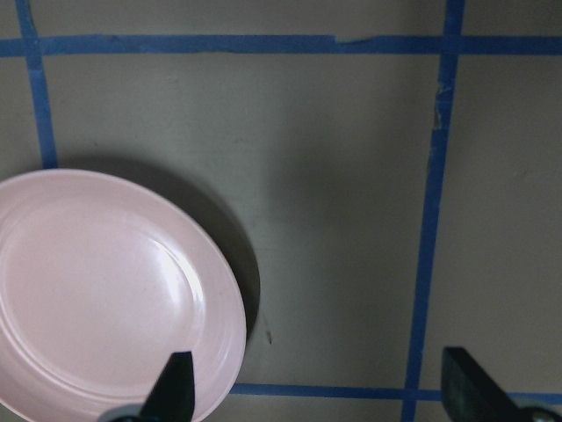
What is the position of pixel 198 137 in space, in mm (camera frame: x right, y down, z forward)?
(-49, -41, 232)

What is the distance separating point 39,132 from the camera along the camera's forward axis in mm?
239

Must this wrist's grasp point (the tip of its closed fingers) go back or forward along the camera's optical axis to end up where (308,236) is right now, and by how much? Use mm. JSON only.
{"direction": "forward", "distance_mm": 86}

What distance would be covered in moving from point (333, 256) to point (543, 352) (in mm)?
151

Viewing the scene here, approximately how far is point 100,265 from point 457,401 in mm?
215

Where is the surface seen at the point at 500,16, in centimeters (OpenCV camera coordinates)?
(11.2, -10.0, 20.9)

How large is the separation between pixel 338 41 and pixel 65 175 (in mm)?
172

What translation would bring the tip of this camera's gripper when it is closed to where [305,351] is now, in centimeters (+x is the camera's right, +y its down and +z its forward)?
(0.2, 3.6, 11.1)

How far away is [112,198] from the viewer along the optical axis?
24.2 cm

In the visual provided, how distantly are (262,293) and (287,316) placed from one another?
0.87 inches

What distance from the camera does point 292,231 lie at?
0.808 feet

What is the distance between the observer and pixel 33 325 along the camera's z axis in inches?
10.81

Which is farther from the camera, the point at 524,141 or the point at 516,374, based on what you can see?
the point at 516,374

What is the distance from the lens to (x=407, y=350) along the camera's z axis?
269 millimetres

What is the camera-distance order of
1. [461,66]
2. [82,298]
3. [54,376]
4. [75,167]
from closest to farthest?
[461,66] → [75,167] → [82,298] → [54,376]

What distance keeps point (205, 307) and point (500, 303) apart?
0.608ft

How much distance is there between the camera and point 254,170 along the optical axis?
23.6 centimetres

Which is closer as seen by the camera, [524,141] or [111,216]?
[524,141]

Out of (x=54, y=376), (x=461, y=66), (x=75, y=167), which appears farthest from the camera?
(x=54, y=376)

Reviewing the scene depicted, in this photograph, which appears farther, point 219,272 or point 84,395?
point 84,395

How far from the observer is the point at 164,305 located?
26.2 cm

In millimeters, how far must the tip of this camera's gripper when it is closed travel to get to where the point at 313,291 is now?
97

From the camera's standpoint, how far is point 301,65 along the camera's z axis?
8.67 inches

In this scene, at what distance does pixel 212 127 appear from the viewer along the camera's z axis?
0.230m

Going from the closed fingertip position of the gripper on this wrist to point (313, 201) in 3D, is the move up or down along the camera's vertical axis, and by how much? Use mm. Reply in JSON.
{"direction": "up", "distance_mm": 63}

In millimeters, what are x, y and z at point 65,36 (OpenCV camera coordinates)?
(-121, -96, 223)

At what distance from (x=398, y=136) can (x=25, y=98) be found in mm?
215
